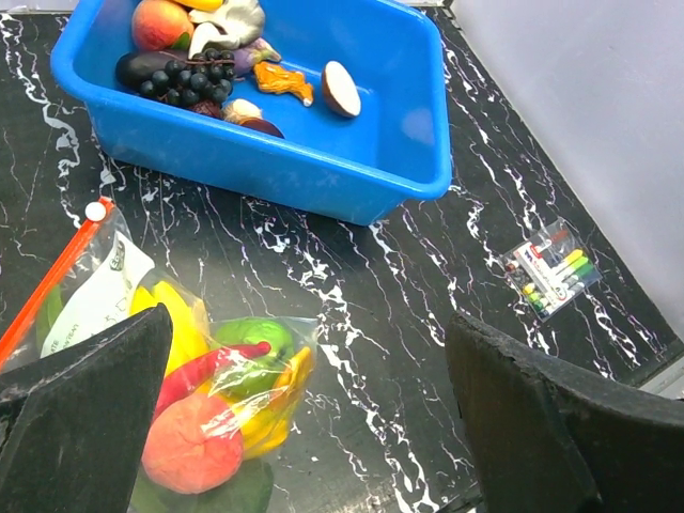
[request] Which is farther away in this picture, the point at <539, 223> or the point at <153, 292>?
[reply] Comparing the point at <539, 223> with the point at <153, 292>, the object at greater depth is the point at <539, 223>.
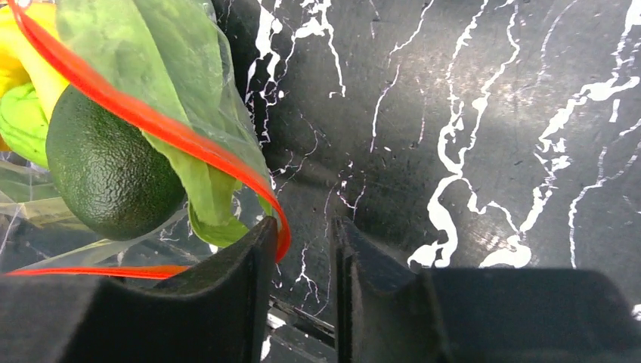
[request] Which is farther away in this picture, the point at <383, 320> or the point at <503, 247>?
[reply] Comparing the point at <383, 320> with the point at <503, 247>, the object at greater depth is the point at <503, 247>.
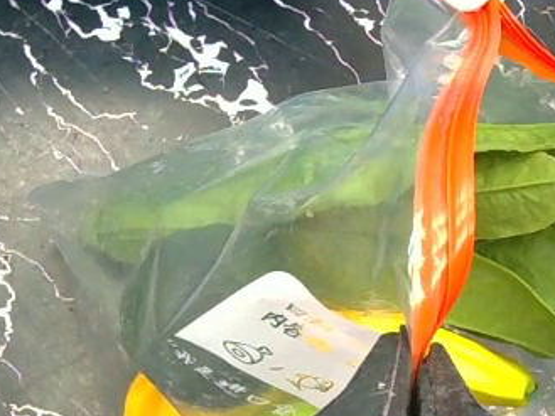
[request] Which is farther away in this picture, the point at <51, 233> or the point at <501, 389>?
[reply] Comparing the point at <51, 233> with the point at <501, 389>, the object at greater depth is the point at <51, 233>.
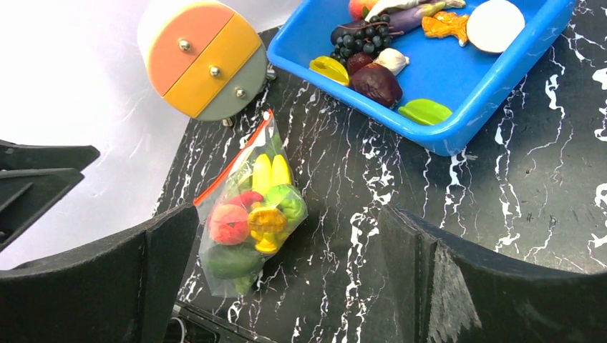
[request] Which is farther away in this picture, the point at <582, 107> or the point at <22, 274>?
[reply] Comparing the point at <582, 107> with the point at <22, 274>, the object at greater depth is the point at <582, 107>.
